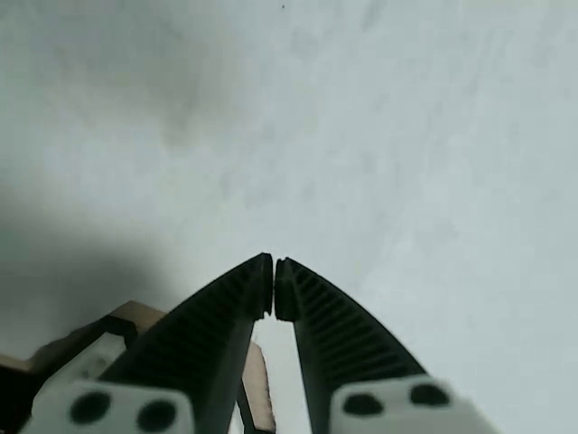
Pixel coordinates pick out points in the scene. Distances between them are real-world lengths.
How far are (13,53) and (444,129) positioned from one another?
18.3 centimetres

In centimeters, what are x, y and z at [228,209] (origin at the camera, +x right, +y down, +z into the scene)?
(-2.6, -0.1, 19.1)

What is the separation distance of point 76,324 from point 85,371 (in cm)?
2.4

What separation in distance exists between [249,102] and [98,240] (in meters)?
0.10

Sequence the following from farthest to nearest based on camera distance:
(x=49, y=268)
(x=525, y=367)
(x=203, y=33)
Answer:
(x=525, y=367), (x=49, y=268), (x=203, y=33)

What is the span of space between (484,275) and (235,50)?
16.3 centimetres

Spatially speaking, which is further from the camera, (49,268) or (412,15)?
(49,268)

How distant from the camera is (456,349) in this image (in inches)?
8.97

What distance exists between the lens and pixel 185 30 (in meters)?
0.16

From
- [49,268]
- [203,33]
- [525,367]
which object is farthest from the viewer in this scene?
[525,367]

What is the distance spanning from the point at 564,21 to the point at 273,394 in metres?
0.23

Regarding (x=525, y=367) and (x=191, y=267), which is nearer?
(x=191, y=267)

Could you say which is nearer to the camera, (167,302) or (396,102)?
(396,102)

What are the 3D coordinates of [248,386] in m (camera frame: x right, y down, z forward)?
(-0.020, 0.099, 0.233)

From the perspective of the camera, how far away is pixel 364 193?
19.2 centimetres

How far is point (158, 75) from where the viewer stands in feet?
0.56

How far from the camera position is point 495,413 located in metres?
0.25

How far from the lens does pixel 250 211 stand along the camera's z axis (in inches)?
7.56

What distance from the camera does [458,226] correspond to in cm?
20.1

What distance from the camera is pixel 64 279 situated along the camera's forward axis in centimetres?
20.1

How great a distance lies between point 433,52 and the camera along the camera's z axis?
0.17m

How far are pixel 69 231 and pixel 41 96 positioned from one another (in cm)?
6.1

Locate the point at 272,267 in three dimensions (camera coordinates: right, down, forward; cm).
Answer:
(-0.4, 1.9, 13.8)
